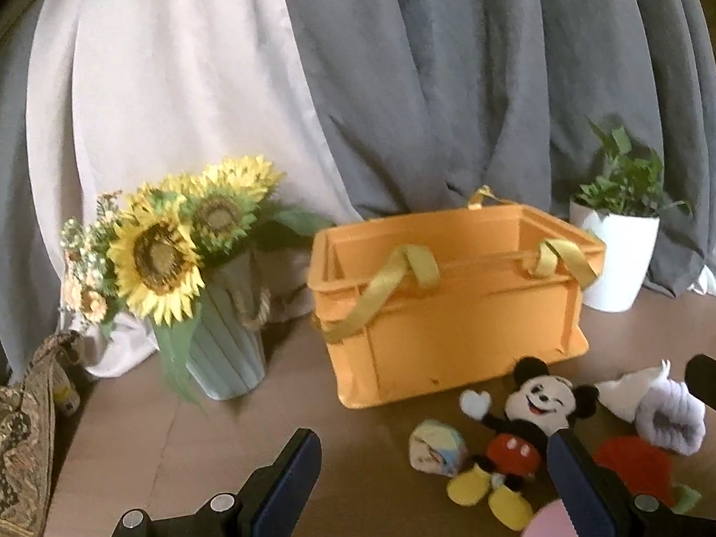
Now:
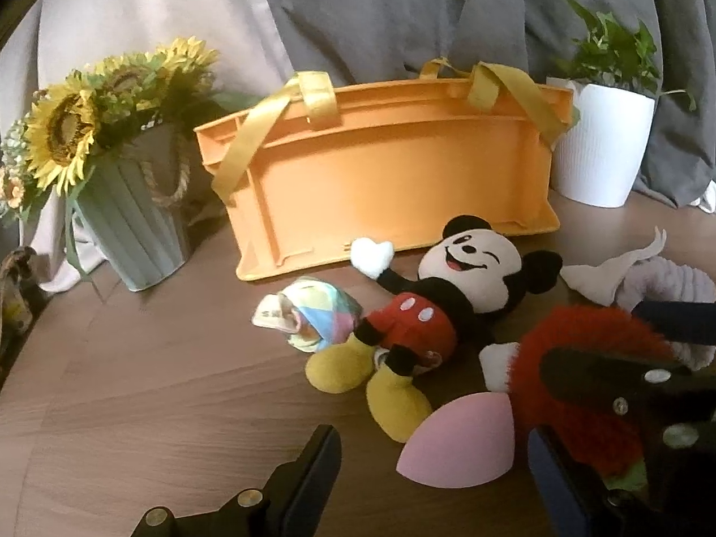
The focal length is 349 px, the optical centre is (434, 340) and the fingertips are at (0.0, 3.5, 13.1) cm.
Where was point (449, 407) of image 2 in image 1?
[544, 509]
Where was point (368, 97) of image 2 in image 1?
[463, 272]
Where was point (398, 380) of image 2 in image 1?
[514, 494]
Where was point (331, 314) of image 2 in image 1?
[456, 451]
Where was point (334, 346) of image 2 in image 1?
[463, 474]
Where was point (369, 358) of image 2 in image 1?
[488, 480]
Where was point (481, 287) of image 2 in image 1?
[554, 425]
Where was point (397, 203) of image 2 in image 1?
[477, 348]
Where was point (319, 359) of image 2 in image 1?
[456, 483]
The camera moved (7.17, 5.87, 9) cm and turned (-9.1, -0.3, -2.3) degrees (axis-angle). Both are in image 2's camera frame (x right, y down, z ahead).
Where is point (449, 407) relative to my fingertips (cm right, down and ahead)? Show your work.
Match in image 1: (544, 509)
Lens distortion: too large to triangulate
Depth ≈ 13.8 cm
Right of the camera = (x - centre x) * depth / focal length = (449 - 434) * 13.8 / 349 = 0.6 cm
Down from the camera = (y - centre y) * depth / focal length = (407 - 340) * 13.8 / 349 = 2.6 cm
From the fingertips = (right, down, depth) - fingertips = (0.6, 2.6, 13.8) - (0.0, 3.5, 13.1) = (0.6, -0.9, 0.7) cm
Between the fingers? maybe
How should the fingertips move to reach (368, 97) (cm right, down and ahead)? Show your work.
Match in image 1: (463, 272)
Lens distortion: too large to triangulate
Depth ≈ 18.6 cm
Right of the camera ≈ -4.3 cm
Down from the camera ≈ -16.0 cm
From the fingertips = (right, down, depth) - fingertips = (-4.3, -16.0, 18.6) - (0.0, 3.5, 13.1) = (-4.3, -19.5, 5.5) cm
Between the fingers? no
